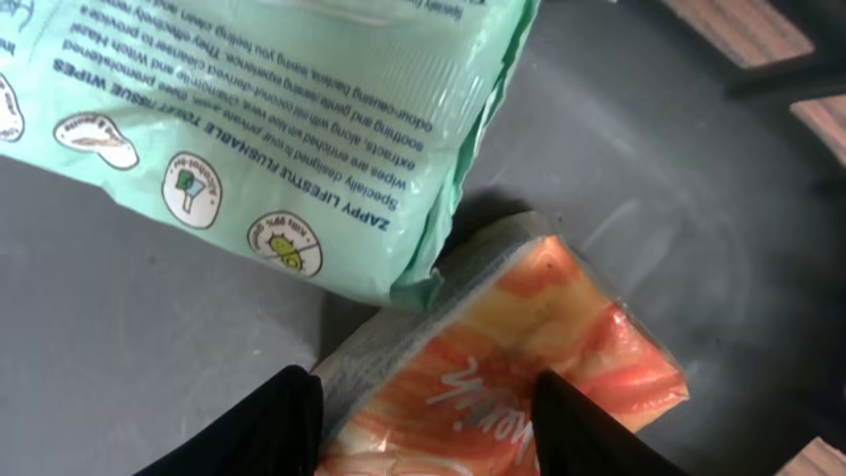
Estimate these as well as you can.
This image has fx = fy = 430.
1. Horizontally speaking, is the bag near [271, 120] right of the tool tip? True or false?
False
